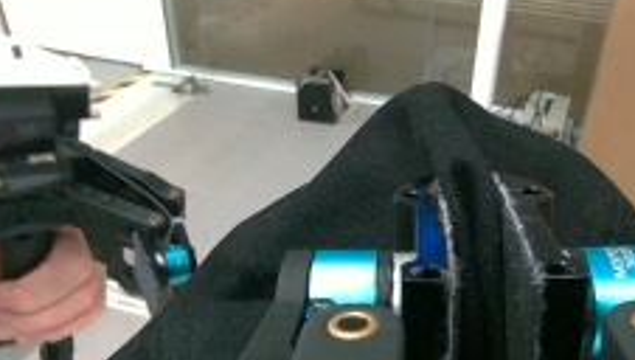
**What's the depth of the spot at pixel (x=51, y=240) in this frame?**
The camera sees the spot at pixel (x=51, y=240) at a depth of 0.327 m.

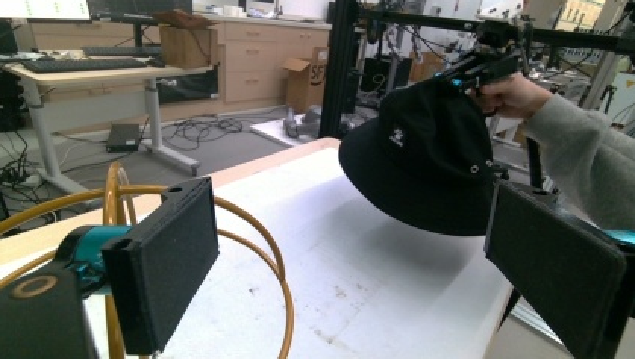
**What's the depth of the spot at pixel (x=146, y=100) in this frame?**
The camera sees the spot at pixel (x=146, y=100) at a depth of 2.047 m.

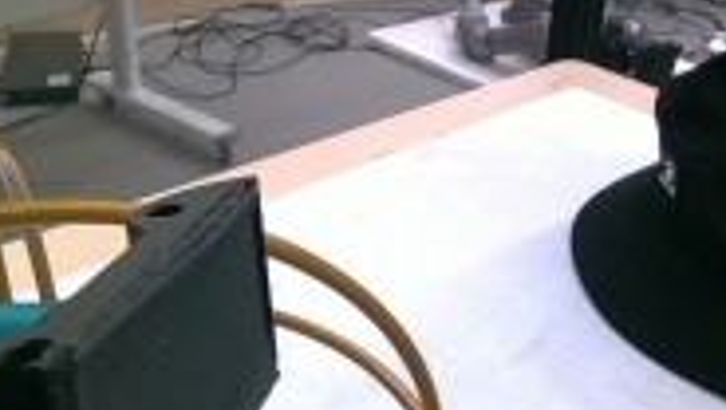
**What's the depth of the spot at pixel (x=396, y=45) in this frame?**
The camera sees the spot at pixel (x=396, y=45) at a depth of 2.893 m.

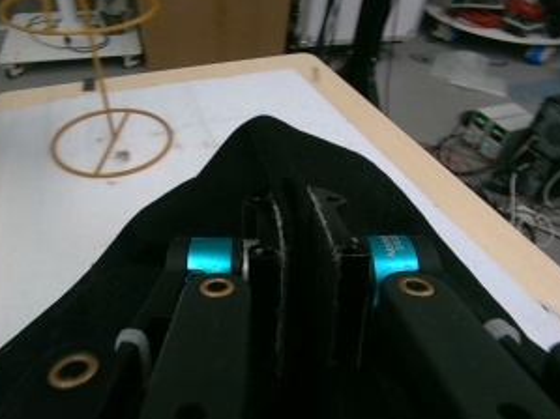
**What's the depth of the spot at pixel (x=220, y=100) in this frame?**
The camera sees the spot at pixel (x=220, y=100) at a depth of 0.651 m.

